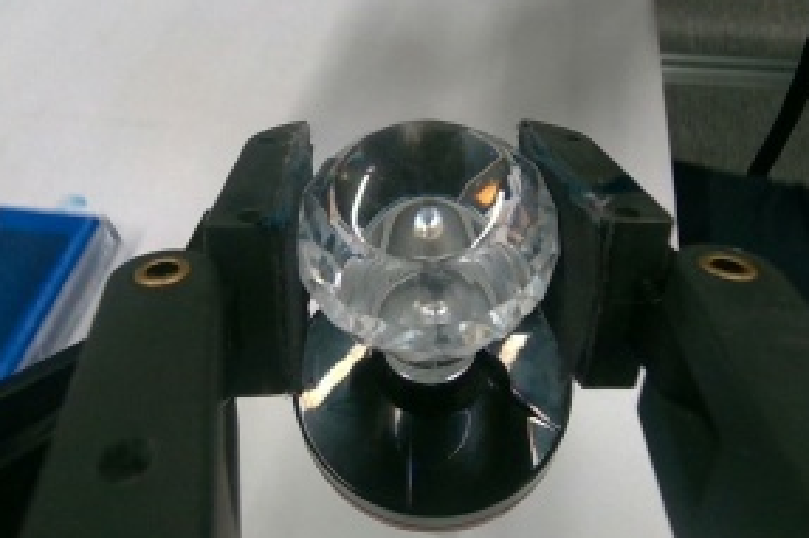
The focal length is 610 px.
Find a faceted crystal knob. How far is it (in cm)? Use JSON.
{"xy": [427, 249], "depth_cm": 8.6}
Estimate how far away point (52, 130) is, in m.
0.272
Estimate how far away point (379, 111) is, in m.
0.262
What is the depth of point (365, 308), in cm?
8.3
